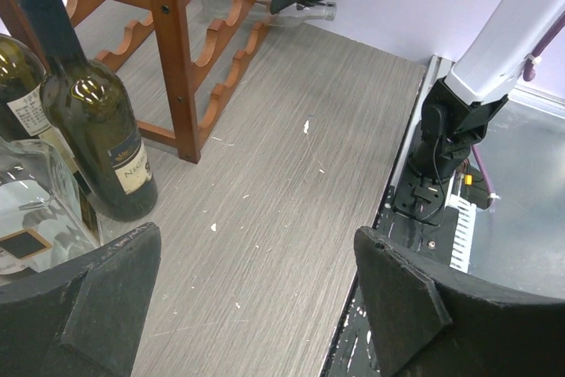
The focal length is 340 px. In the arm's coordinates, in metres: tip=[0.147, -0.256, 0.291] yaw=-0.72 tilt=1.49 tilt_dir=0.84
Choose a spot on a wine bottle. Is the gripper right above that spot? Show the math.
Wine bottle: pixel (87, 107)
Spot straight below the gripper: (241, 350)
Error right in the picture ~ -0.143 m
Error up in the picture ~ 0.155 m
Picture right, in the arm's axes = (cos(yaw), sin(yaw)) = (cos(-0.72), sin(-0.72)) = (0.752, -0.659)
Picture up, in the arm's axes = (-sin(yaw), cos(yaw)) = (0.659, 0.752)
Move = error right * picture right + error up * picture up = -0.143 * (0.752, -0.659) + 0.155 * (0.659, 0.752) = (-0.005, 0.211) m
Goal = tip + move = (0.147, -0.256) + (-0.005, 0.211) = (0.142, -0.045) m
Length of the move = sqrt((-0.005)**2 + 0.211**2) = 0.211 m
Lined up (within 0.02 m)? 0.211 >= 0.02, so no
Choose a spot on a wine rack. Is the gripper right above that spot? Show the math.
Wine rack: pixel (184, 72)
Spot straight below the gripper: (241, 350)
Error right in the picture ~ -0.073 m
Error up in the picture ~ 0.247 m
Picture right, in the arm's axes = (cos(yaw), sin(yaw)) = (cos(-0.72), sin(-0.72)) = (0.752, -0.659)
Picture up, in the arm's axes = (-sin(yaw), cos(yaw)) = (0.659, 0.752)
Move = error right * picture right + error up * picture up = -0.073 * (0.752, -0.659) + 0.247 * (0.659, 0.752) = (0.108, 0.234) m
Goal = tip + move = (0.147, -0.256) + (0.108, 0.234) = (0.255, -0.022) m
Length of the move = sqrt(0.108**2 + 0.234**2) = 0.258 m
Lined up (within 0.02 m)? 0.258 >= 0.02, so no
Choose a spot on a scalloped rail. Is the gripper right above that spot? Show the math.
Scalloped rail: pixel (224, 89)
Spot straight below the gripper: (241, 350)
Error right in the picture ~ -0.041 m
Error up in the picture ~ 0.371 m
Picture right, in the arm's axes = (cos(yaw), sin(yaw)) = (cos(-0.72), sin(-0.72)) = (0.752, -0.659)
Picture up, in the arm's axes = (-sin(yaw), cos(yaw)) = (0.659, 0.752)
Move = error right * picture right + error up * picture up = -0.041 * (0.752, -0.659) + 0.371 * (0.659, 0.752) = (0.214, 0.306) m
Goal = tip + move = (0.147, -0.256) + (0.214, 0.306) = (0.361, 0.050) m
Length of the move = sqrt(0.214**2 + 0.306**2) = 0.373 m
Lined up (within 0.02 m)? 0.373 >= 0.02, so no
